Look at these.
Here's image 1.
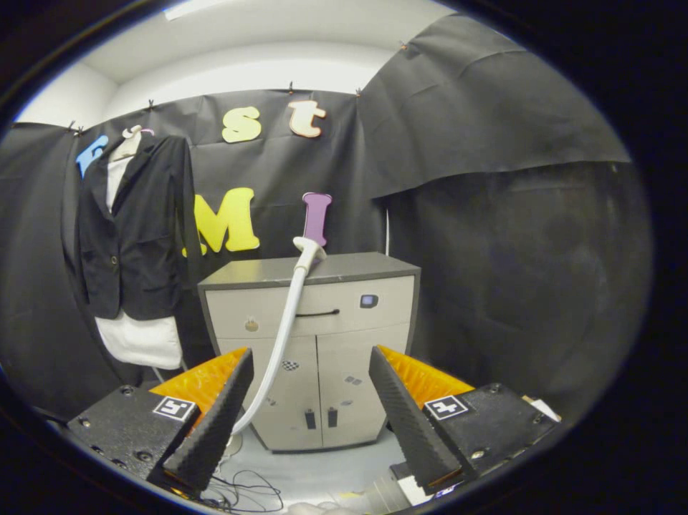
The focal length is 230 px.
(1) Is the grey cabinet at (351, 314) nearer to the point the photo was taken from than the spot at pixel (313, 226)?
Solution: Yep.
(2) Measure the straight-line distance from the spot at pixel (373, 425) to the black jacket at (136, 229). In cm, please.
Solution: 107.1
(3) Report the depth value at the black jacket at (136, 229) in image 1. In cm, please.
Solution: 42.1
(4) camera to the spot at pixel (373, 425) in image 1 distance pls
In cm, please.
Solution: 62.3
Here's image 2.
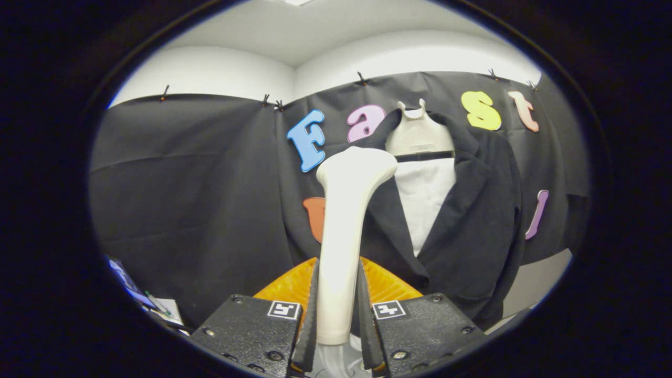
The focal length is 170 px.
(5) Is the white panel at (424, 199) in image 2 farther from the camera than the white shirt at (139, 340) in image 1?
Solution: Nope.
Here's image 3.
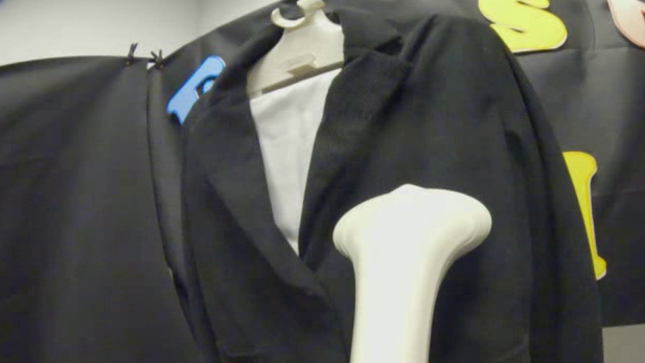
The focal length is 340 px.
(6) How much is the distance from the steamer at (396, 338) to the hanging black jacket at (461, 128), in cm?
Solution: 20.3
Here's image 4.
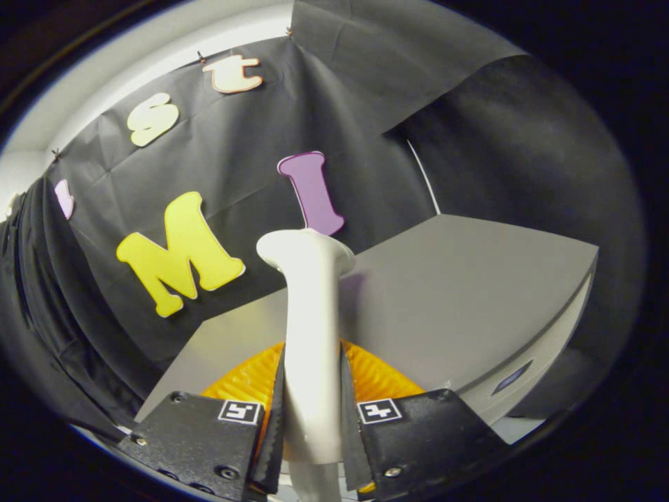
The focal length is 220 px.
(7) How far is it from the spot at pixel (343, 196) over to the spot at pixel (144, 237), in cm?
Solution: 63.2
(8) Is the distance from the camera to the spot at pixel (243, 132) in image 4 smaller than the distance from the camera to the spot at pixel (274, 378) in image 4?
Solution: Nope.
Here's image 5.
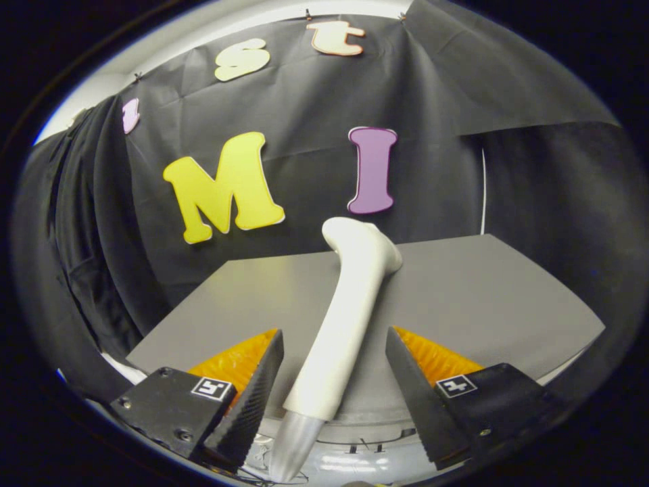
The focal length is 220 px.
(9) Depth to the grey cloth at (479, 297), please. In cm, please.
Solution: 16.0
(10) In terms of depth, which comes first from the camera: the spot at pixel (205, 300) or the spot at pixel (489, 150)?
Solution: spot at pixel (205, 300)
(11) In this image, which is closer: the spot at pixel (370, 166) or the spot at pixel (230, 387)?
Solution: spot at pixel (230, 387)
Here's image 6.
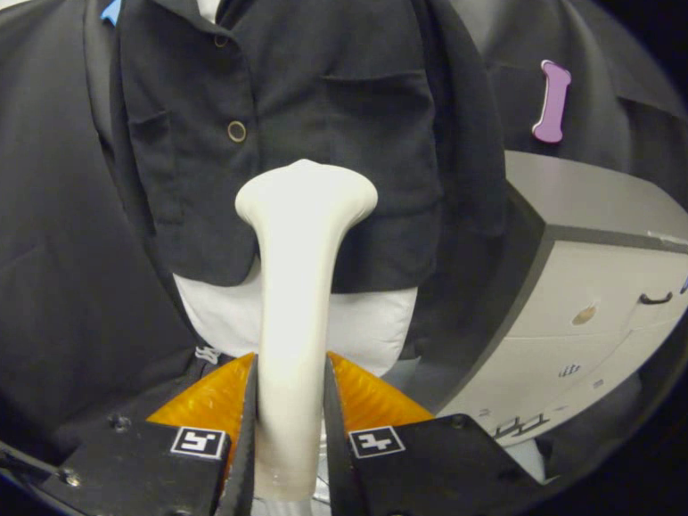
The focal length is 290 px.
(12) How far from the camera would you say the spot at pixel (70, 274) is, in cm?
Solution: 59.8
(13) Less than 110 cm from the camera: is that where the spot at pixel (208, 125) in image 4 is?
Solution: Yep.
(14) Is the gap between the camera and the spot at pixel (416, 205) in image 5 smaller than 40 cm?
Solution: Nope.
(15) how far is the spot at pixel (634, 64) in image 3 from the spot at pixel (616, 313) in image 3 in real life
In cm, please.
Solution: 69.7
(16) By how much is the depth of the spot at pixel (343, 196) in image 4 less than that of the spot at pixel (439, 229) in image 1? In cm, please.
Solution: 15.5
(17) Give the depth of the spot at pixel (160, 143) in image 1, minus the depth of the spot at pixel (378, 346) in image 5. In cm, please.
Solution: 29.0
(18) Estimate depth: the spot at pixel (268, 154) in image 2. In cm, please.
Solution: 88.8
